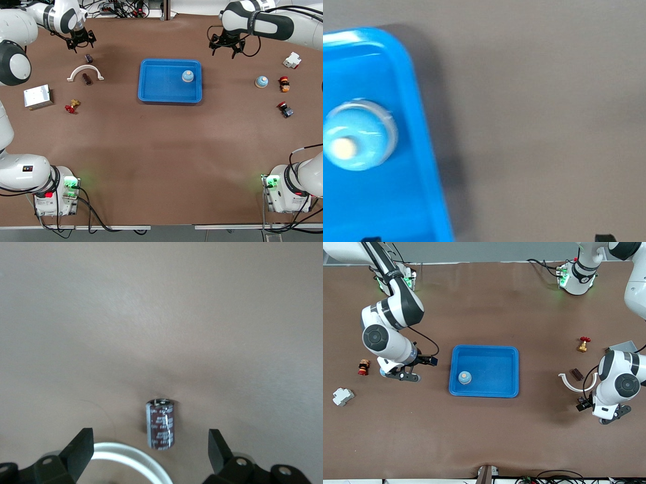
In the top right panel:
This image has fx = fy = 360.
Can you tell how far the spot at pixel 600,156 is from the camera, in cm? 34
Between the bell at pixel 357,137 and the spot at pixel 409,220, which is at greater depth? spot at pixel 409,220
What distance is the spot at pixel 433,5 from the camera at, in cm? 31
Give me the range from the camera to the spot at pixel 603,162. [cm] 34
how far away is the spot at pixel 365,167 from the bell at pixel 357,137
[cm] 3
